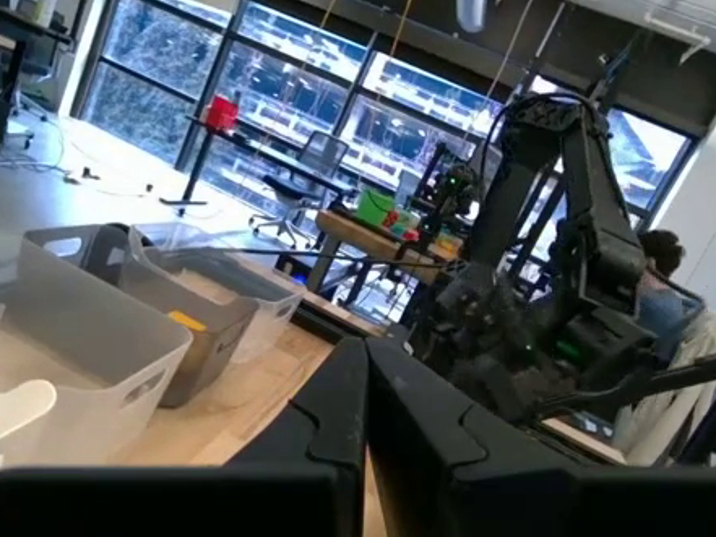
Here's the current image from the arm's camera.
The camera sees the surface at column 440, row 31 at a depth of four hundred four centimetres.
Measured from the camera, the surface at column 403, row 367 is nine centimetres away.
The surface at column 288, row 148 appears at a camera distance of four hundred forty centimetres.
When the surface at column 284, row 226 and the surface at column 120, row 260 are compared by camera distance, the farther is the surface at column 284, row 226.
Measured from the camera, the closer of the surface at column 67, row 75 and the surface at column 543, row 51 is the surface at column 543, row 51.
